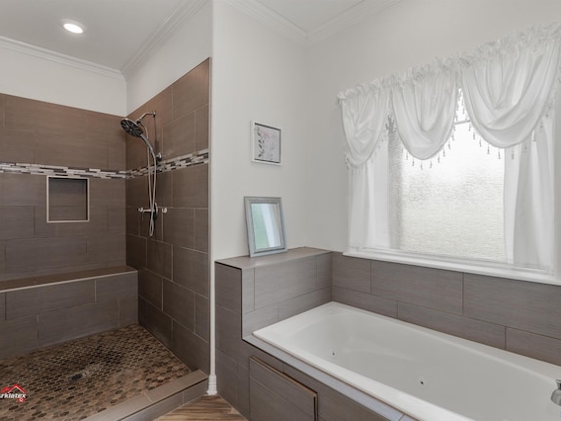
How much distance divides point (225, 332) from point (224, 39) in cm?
206

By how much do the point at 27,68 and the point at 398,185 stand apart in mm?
3552

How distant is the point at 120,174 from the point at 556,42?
12.5 ft

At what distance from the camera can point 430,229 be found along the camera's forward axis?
2009mm

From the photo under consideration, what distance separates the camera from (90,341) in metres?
2.76

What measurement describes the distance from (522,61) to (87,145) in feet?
12.3

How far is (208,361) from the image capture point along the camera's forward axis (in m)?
2.12

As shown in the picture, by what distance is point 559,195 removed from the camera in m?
1.48

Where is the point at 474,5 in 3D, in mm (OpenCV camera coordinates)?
(1165, -1228, 1739)

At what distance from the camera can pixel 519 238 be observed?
1.58 m

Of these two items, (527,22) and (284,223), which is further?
(284,223)

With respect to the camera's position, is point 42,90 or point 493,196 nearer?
point 493,196

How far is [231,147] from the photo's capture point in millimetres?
2198

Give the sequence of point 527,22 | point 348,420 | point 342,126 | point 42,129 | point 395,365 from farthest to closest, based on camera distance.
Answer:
point 42,129 → point 342,126 → point 395,365 → point 527,22 → point 348,420

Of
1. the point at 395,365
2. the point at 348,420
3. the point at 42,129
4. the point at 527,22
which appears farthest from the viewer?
the point at 42,129

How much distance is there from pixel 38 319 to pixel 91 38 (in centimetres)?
252

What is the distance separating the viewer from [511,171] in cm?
162

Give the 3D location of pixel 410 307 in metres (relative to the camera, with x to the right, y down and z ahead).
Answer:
(0.90, 0.67, 2.02)

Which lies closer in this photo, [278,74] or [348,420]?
[348,420]

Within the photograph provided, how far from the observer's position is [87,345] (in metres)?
2.68

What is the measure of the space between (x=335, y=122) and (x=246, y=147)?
80 cm

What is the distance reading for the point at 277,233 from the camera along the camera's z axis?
2.48 m

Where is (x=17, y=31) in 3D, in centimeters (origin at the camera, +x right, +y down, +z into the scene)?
(-224, -153, 260)
